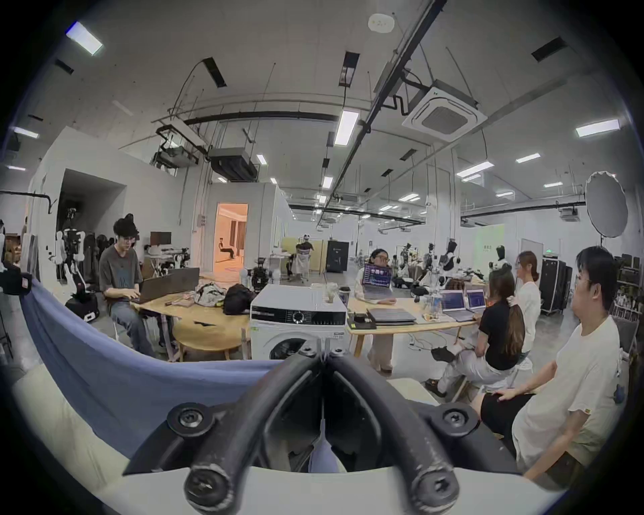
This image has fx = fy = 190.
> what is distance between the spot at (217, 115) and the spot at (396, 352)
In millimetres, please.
They're about 5087 mm apart.
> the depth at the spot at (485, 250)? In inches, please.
135.6 in, roughly.
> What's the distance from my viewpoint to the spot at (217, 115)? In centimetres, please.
275.6 cm from the camera.
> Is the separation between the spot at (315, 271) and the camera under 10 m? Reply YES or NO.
YES
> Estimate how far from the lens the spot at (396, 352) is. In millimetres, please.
Its depth is about 2046 mm.
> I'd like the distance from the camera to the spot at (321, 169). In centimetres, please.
Estimated at 784.6 cm.
